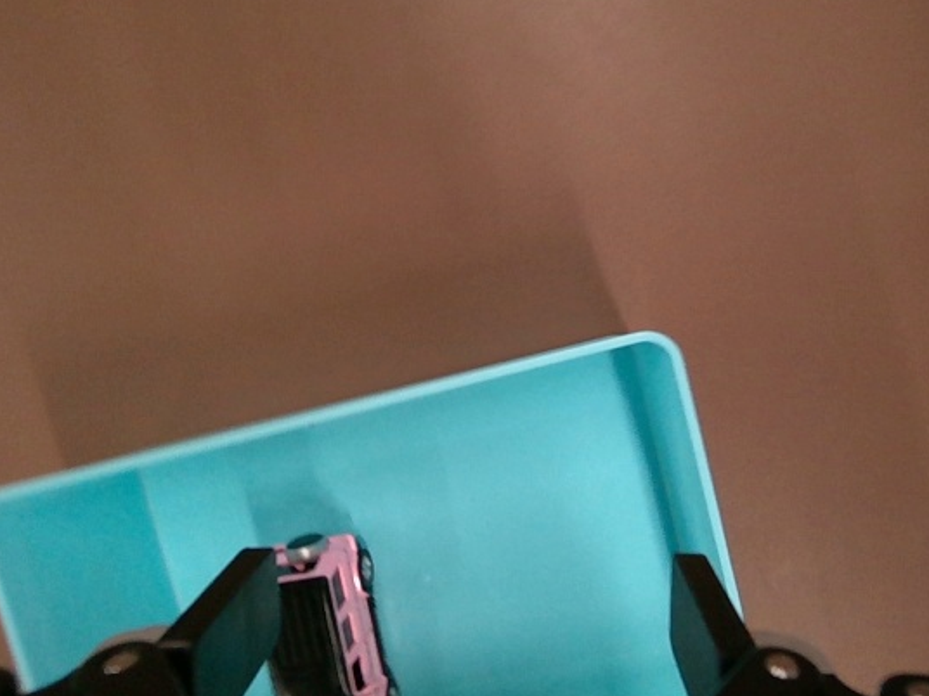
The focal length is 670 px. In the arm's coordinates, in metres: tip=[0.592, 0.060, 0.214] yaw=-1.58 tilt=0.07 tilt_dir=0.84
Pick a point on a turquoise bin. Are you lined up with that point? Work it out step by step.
Turquoise bin: at (538, 475)
Going straight down, the gripper lands at: (521, 406)
Offset right in the picture ≈ 0.008 m
Offset up in the picture ≈ -0.039 m
Picture right, in the arm's axes = (cos(yaw), sin(yaw)) = (cos(-1.58), sin(-1.58)) = (-0.009, -1.000)
Picture up, in the arm's axes = (-sin(yaw), cos(yaw)) = (1.000, -0.009)
Move = offset right · picture right + offset up · picture up = 0.008 · (-0.009, -1.000) + (-0.039) · (1.000, -0.009) = (-0.039, -0.008) m
New position = tip + move = (0.592, 0.060) + (-0.039, -0.008) = (0.553, 0.052) m
Length of the move = √((-0.039)² + (-0.008)²) = 0.040 m
Lined up (within 0.02 m)? 0.040 ≥ 0.02, so no
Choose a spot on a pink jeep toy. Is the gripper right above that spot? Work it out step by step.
Pink jeep toy: at (333, 650)
Going straight down, the gripper lands at: (521, 406)
Offset right in the picture ≈ -0.088 m
Offset up in the picture ≈ -0.107 m
Picture right, in the arm's axes = (cos(yaw), sin(yaw)) = (cos(-1.58), sin(-1.58)) = (-0.009, -1.000)
Picture up, in the arm's axes = (-sin(yaw), cos(yaw)) = (1.000, -0.009)
Move = offset right · picture right + offset up · picture up = -0.088 · (-0.009, -1.000) + (-0.107) · (1.000, -0.009) = (-0.106, 0.089) m
New position = tip + move = (0.592, 0.060) + (-0.106, 0.089) = (0.486, 0.149) m
Length of the move = √((-0.106)² + 0.089²) = 0.138 m
Lined up (within 0.02 m)? 0.138 ≥ 0.02, so no
